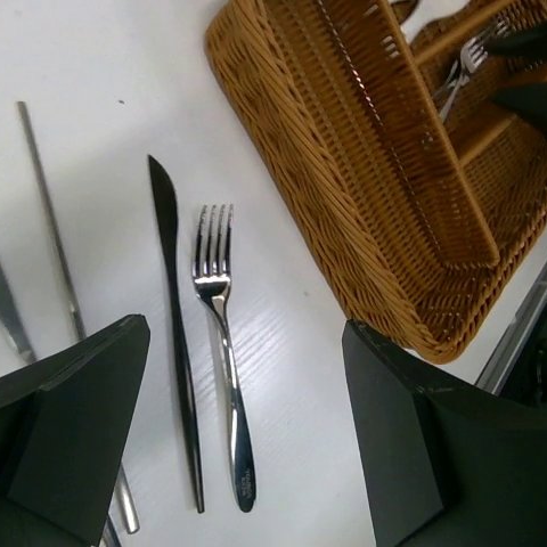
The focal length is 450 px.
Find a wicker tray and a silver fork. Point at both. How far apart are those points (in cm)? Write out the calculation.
Wicker tray: at (351, 205), depth ≈ 27.2 cm
Silver fork: at (213, 268), depth ≈ 28.1 cm
Offset in the image plane ≈ 9.3 cm
Depth offset = 28.1 - 27.2 = 0.9 cm
Distance = √(offset in the image plane² + depth offset²) = √(9.3² + 0.9²) = 9.3 cm
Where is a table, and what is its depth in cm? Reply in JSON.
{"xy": [123, 68], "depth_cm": 25.9}
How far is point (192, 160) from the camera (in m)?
0.280
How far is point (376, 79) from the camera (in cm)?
33.9
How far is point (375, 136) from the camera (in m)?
0.367
